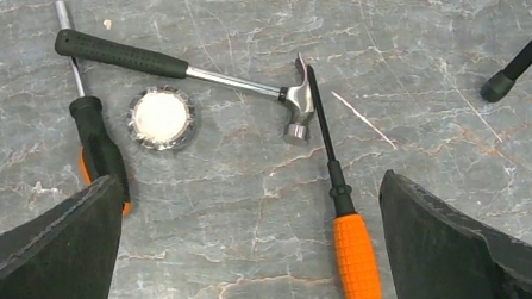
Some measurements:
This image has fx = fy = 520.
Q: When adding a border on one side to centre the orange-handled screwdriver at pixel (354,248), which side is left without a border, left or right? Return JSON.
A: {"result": "left"}
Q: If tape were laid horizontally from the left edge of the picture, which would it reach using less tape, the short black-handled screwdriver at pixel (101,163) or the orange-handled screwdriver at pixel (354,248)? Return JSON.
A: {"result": "the short black-handled screwdriver"}
